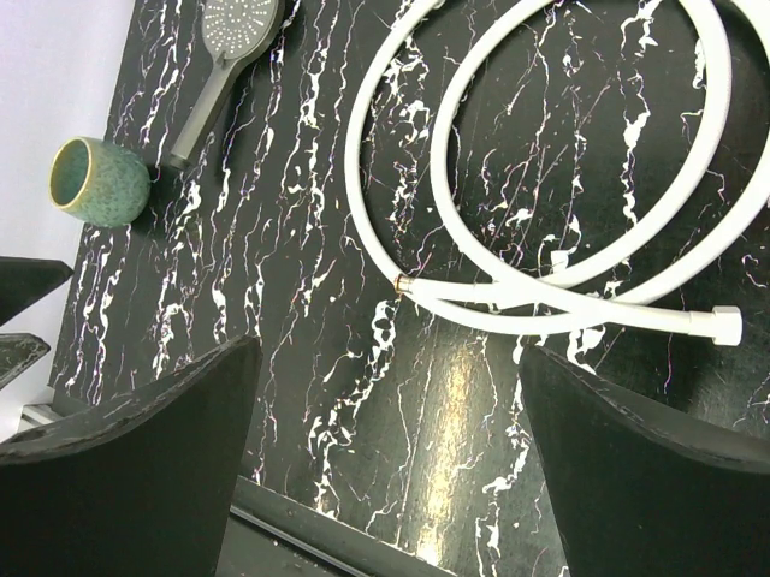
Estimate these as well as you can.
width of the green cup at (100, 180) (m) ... 0.124
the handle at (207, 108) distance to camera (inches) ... 20.9
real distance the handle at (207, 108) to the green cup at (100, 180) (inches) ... 6.2
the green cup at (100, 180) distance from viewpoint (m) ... 0.555
